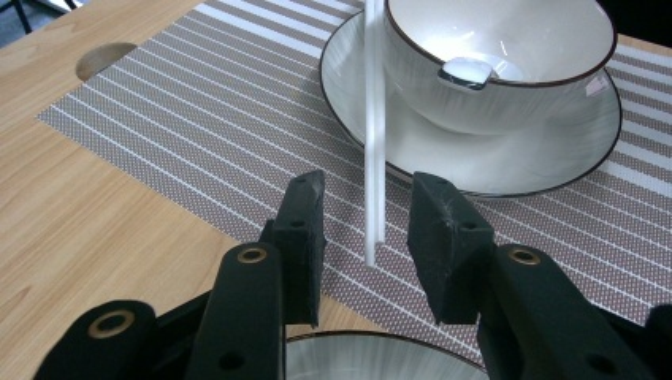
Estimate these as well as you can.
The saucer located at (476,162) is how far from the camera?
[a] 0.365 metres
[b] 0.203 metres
[b]
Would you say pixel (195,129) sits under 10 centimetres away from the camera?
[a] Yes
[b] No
[b]
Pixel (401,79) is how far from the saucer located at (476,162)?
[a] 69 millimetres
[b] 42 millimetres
[a]
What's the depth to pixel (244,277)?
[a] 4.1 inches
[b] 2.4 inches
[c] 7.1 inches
[b]
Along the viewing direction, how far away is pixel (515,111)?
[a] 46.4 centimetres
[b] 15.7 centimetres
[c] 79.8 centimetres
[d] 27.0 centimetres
[b]
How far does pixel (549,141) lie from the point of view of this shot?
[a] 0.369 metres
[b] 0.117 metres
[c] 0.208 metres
[c]
